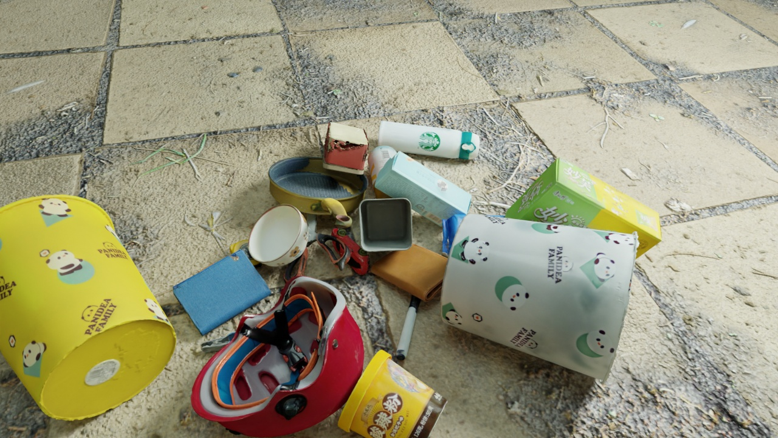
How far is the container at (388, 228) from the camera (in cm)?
100.5
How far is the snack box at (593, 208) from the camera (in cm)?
95.8
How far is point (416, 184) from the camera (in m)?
1.034
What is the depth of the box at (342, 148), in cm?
117.2
